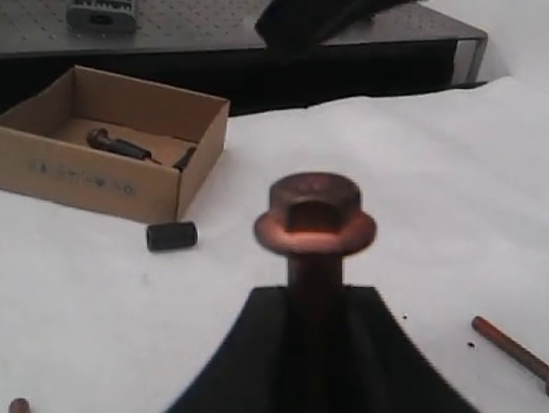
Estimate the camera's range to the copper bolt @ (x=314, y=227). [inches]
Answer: 3.9 in
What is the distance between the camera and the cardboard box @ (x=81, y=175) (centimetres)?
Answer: 47.6 cm
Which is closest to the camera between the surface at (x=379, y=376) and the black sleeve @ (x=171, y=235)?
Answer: the surface at (x=379, y=376)
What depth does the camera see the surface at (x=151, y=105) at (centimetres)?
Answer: 58.5 cm
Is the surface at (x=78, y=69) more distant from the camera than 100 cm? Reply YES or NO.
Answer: NO
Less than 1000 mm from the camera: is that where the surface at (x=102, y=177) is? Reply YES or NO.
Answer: YES
